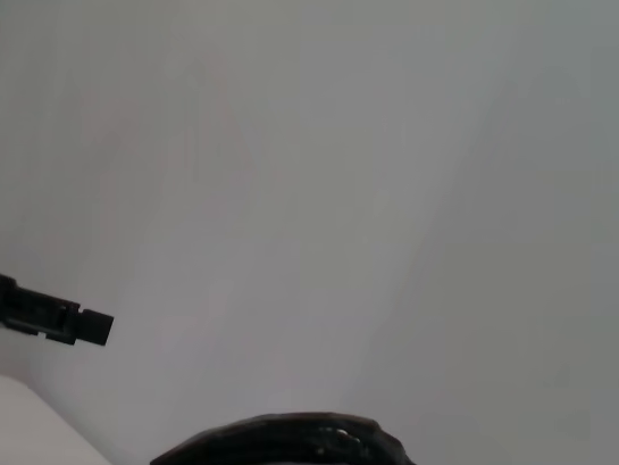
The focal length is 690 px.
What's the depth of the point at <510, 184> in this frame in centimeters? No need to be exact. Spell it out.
Forty-eight centimetres.
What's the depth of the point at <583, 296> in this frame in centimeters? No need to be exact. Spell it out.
Forty-three centimetres.
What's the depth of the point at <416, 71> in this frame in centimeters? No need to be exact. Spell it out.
Fifty-four centimetres.
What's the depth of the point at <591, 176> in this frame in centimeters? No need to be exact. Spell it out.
Forty-five centimetres.
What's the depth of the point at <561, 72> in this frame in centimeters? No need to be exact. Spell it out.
Forty-seven centimetres.
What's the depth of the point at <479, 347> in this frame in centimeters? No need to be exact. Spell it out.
Forty-seven centimetres.
